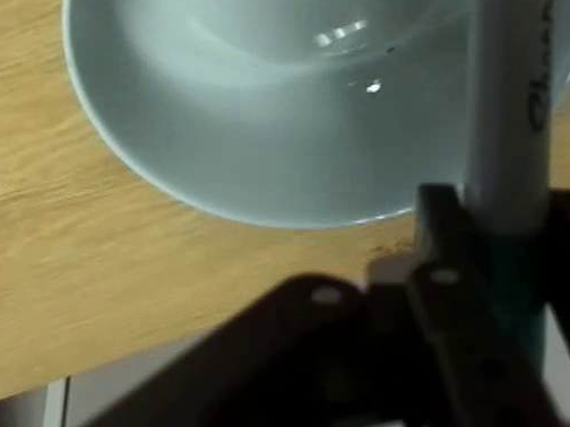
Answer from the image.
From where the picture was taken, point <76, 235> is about 433 millimeters away.
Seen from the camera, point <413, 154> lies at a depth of 342 millimeters.
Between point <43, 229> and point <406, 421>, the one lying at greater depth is point <43, 229>.
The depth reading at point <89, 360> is 511 millimeters.
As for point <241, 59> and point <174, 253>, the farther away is point <174, 253>.
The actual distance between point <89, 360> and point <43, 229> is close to 116 millimeters.
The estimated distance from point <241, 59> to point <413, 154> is 84 millimeters.
